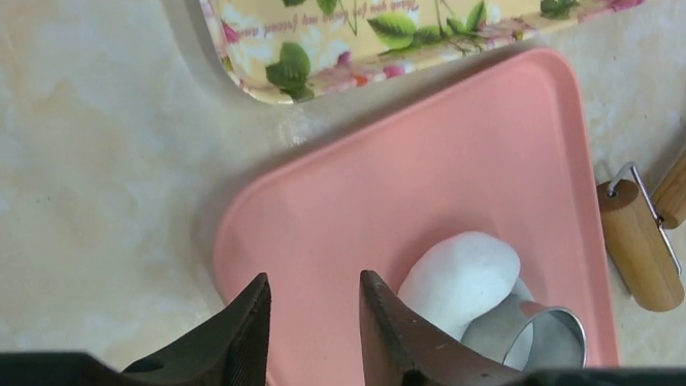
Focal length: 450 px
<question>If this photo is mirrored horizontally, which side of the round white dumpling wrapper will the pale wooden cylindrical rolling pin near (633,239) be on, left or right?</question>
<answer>left</answer>
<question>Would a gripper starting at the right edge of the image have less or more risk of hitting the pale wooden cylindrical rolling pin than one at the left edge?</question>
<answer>more</answer>
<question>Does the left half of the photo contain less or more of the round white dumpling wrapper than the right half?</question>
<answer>less</answer>
